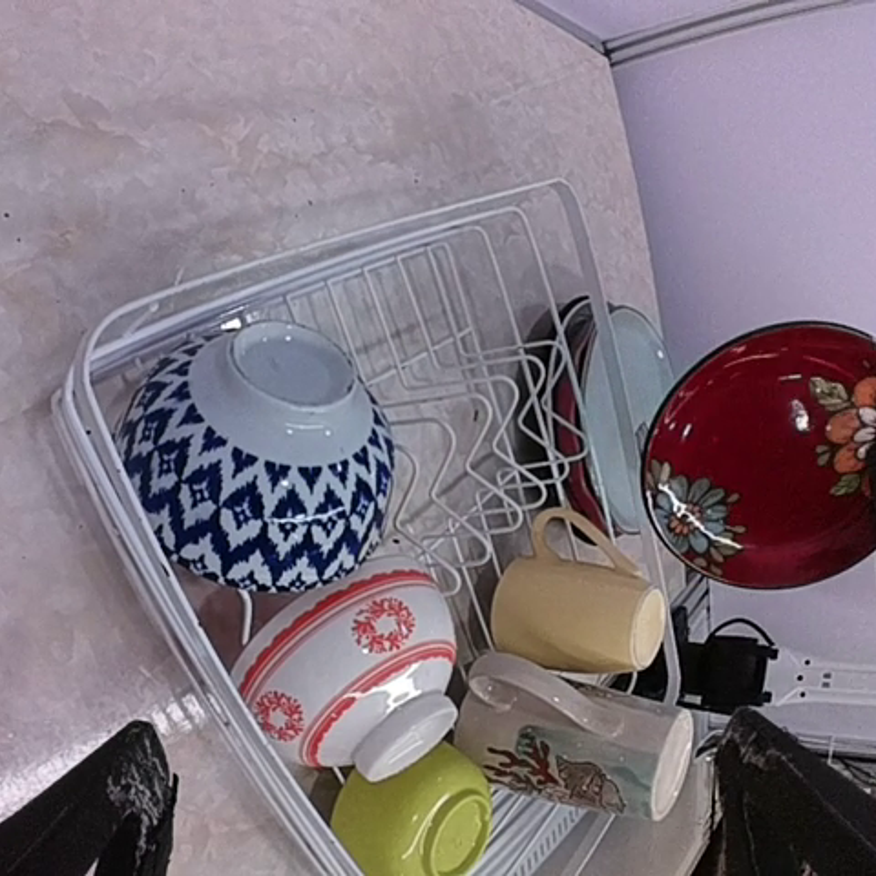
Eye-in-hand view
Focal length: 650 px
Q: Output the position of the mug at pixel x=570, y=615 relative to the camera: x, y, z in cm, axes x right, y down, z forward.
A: (8.9, 11.4, 40.0)
